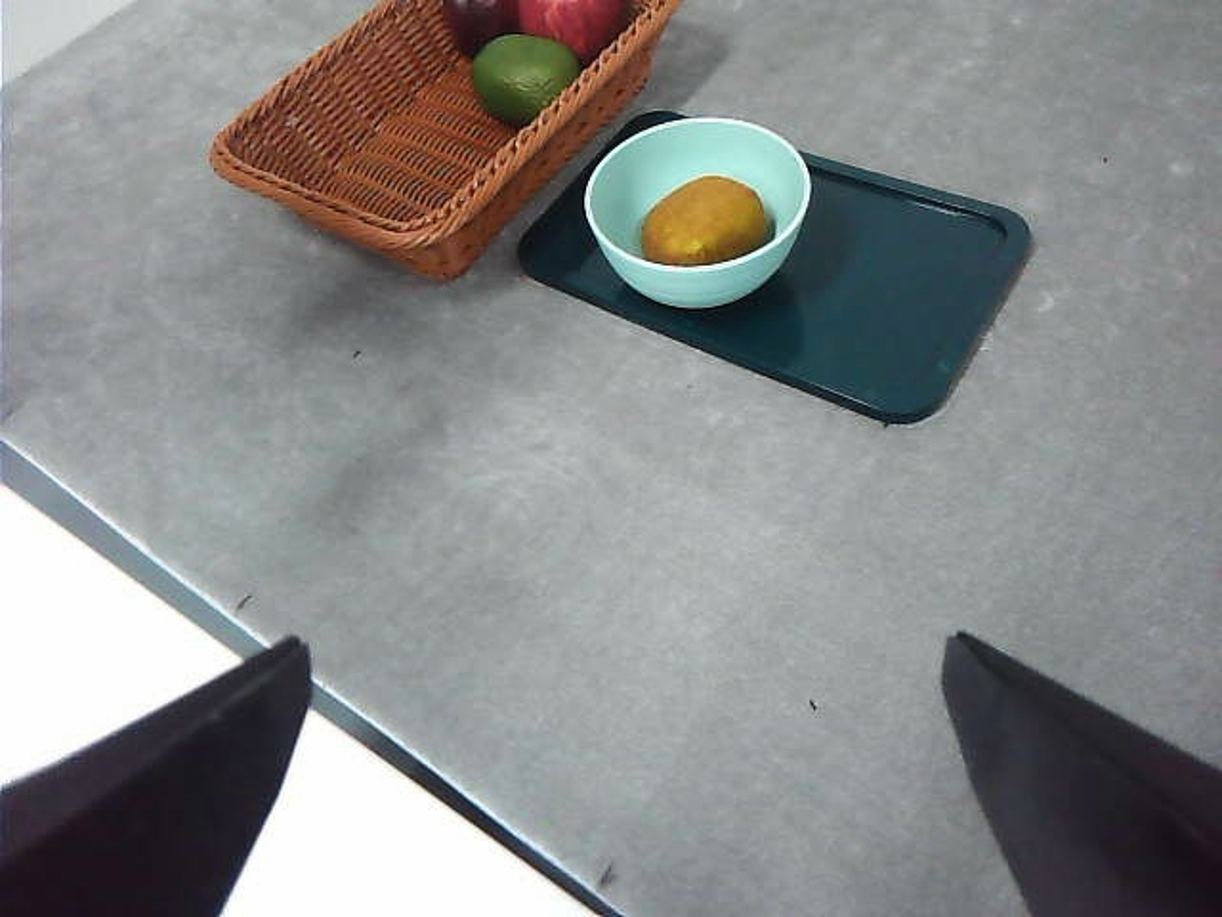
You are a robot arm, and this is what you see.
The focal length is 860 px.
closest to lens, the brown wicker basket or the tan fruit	The tan fruit.
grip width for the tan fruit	6.7 centimetres.
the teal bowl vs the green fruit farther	The green fruit.
